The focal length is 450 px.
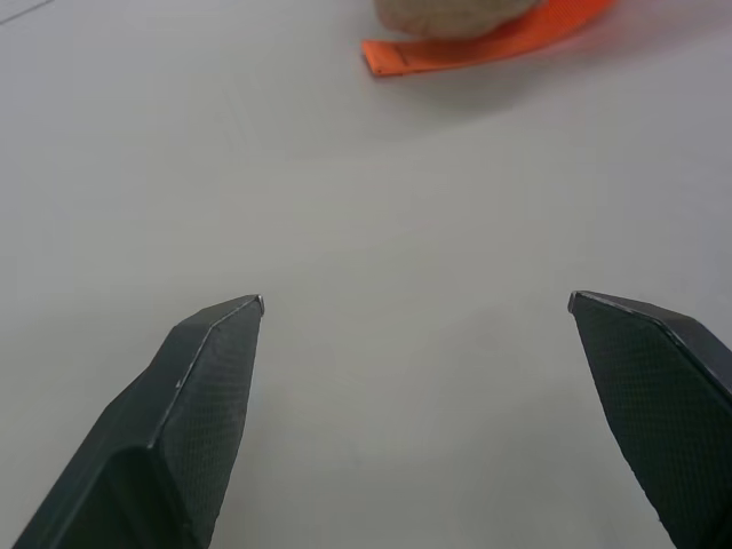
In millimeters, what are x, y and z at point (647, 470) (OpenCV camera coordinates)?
(47, 33, 75)

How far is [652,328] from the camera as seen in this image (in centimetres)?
7.2

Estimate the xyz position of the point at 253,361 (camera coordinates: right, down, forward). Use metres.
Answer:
(-0.024, 0.018, 0.095)

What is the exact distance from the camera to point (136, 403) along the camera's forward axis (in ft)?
0.196

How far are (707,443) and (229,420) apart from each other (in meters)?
0.072

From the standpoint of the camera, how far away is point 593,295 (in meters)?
0.096

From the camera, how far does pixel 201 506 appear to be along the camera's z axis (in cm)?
6.5

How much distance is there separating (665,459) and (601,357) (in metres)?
0.023

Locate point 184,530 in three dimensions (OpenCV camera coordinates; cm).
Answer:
(-2.5, 3.5, 6.1)

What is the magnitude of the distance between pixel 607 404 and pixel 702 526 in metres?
0.026

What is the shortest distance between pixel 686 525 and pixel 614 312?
0.035 metres

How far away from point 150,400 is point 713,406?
0.249 ft

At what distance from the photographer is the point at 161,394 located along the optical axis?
0.199ft

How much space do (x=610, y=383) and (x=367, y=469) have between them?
0.172 ft

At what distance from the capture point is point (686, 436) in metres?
0.065

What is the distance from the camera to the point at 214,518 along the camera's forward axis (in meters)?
0.069

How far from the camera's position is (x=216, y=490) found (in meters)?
0.070

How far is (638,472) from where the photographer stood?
0.077 m
